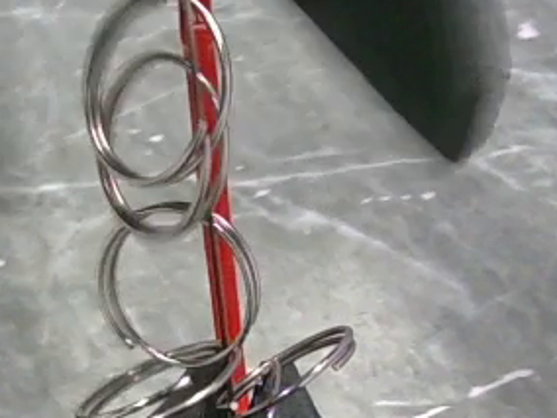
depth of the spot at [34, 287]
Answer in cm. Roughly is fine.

36 centimeters

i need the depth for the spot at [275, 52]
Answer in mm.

448 millimeters

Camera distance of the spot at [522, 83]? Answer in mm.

429 millimeters

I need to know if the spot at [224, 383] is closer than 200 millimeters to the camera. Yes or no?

yes

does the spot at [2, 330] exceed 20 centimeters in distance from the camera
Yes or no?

yes

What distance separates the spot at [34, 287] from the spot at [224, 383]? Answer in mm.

261 millimeters

